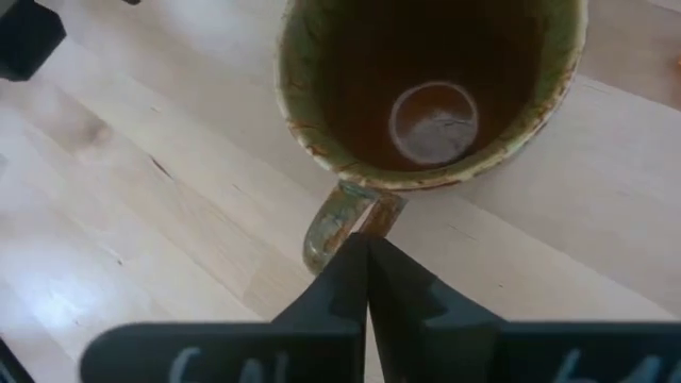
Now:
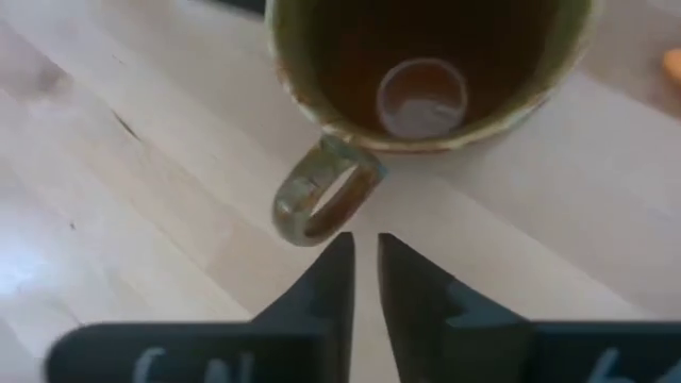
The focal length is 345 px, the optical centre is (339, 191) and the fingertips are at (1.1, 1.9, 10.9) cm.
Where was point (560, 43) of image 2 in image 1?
[552, 65]
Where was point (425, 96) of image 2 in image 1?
[436, 115]
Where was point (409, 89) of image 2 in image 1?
[420, 111]
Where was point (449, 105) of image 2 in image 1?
[461, 121]
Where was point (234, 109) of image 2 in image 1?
[261, 145]
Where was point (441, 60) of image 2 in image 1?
[448, 83]
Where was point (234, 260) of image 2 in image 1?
[268, 289]
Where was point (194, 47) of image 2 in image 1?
[220, 91]
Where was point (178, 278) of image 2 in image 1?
[216, 307]
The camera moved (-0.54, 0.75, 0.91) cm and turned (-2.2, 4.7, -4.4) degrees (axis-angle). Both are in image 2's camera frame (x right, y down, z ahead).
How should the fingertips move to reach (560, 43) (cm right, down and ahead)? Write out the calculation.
Match in image 1: (552, 65)
Lens distortion: small
Without the rotation = (552, 65) rotated by (2.2, -4.7, 4.4) degrees = (526, 71)
Shift in x = 526 - 560 = -34 px
Pixels from centre = 526 - 339 = 187 px
Depth = (focal length * move right - pixels from centre * move ahead) / shift = (345 * (-0.54) - 187 * 0.91) / (-34) = (-186.3 - 170.17) / (-34) = -356.47 / (-34) = 10.5 cm
Right of the camera = (x - centre x) * depth / focal length = (560 - 339) * 10.5 / 345 = 6.7 cm
Down from the camera = (y - centre y) * depth / focal length = (43 - 191) * 10.5 / 345 = -4.5 cm
Offset = (right, down, depth) - fingertips = (6.7, -4.5, 10.5) - (1.1, 1.9, 10.9) = (5.6, -6.4, -0.4) cm
Would closing now pinch that exact spot? no
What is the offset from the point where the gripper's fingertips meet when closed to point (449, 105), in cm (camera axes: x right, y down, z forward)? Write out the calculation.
Match in image 1: (461, 121)
Lens distortion: small
Without the rotation = (461, 121) rotated by (2.2, -4.7, 4.4) degrees = (436, 117)
Shift in x = 436 - 449 = -13 px
Pixels from centre = 436 - 339 = 97 px
Depth = (focal length * move right - pixels from centre * move ahead) / shift = (345 * (-0.54) - 97 * 0.91) / (-13) = (-186.3 - 88.27) / (-13) = -274.57 / (-13) = 21.1 cm
Right of the camera = (x - centre x) * depth / focal length = (449 - 339) * 21.1 / 345 = 6.7 cm
Down from the camera = (y - centre y) * depth / focal length = (105 - 191) * 21.1 / 345 = -5.3 cm
Offset = (right, down, depth) - fingertips = (6.7, -5.3, 21.1) - (1.1, 1.9, 10.9) = (5.6, -7.2, 10.2) cm
Would closing now pinch that exact spot? no
